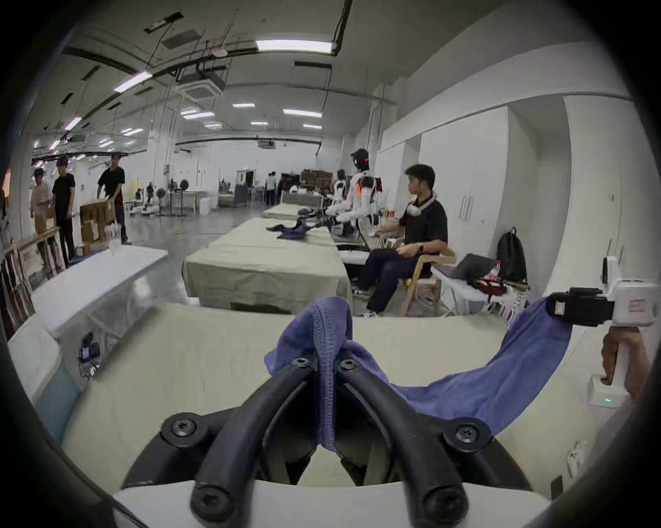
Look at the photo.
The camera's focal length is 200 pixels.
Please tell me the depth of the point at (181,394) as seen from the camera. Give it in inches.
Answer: I'd estimate 13.4 inches.
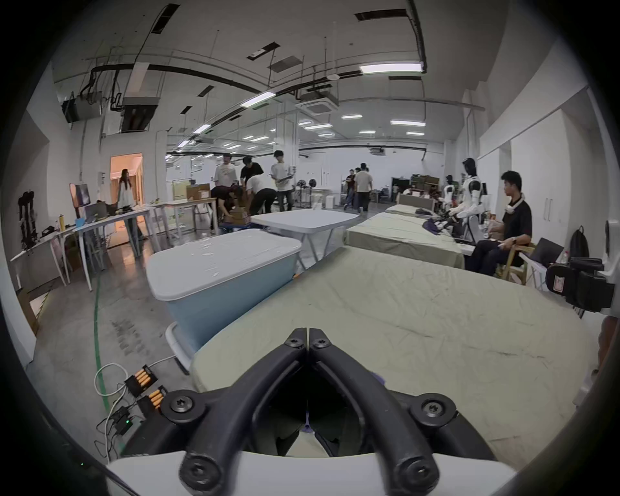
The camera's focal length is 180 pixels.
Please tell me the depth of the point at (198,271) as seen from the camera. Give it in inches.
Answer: I'd estimate 19.8 inches.
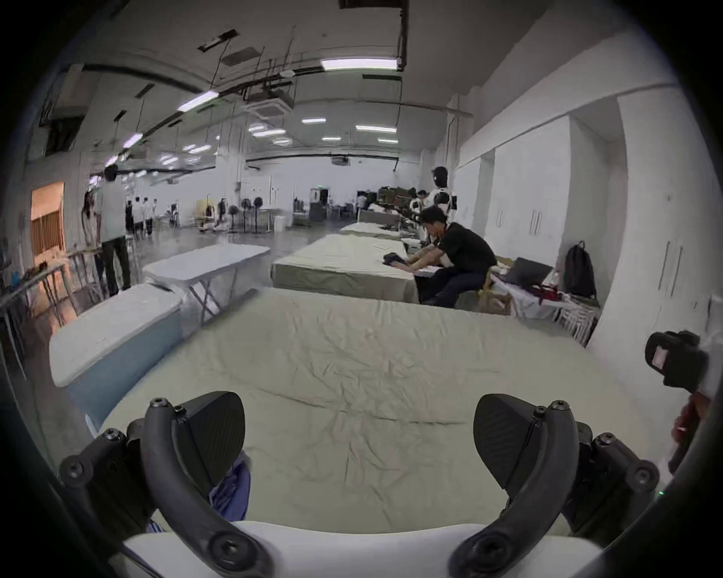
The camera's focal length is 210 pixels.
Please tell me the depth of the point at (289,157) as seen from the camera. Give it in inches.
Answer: I'd estimate 259.8 inches.
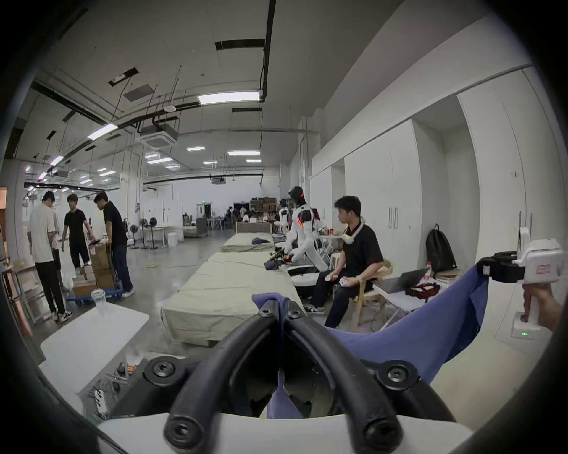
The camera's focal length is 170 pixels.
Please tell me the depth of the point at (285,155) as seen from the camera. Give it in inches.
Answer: I'd estimate 300.2 inches.
